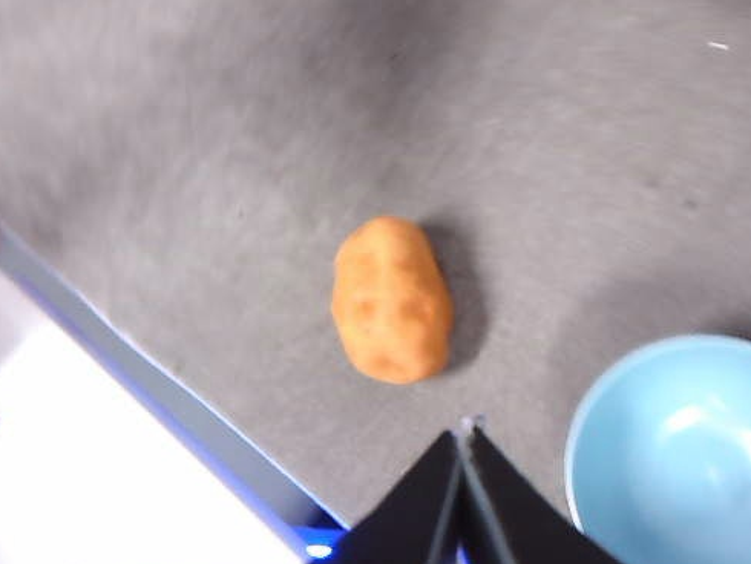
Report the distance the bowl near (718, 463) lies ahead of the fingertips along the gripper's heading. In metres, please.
0.178 m along the approach axis.
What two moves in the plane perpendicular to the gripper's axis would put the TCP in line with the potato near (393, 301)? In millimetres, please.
You'd move 38 mm to the left and 53 mm down.
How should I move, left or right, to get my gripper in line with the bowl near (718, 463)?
Right!
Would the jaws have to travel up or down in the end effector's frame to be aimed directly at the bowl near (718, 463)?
In the end effector's frame, the vertical direction toward the bowl near (718, 463) is down.
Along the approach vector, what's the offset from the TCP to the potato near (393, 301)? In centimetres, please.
Roughly 22.3 cm.
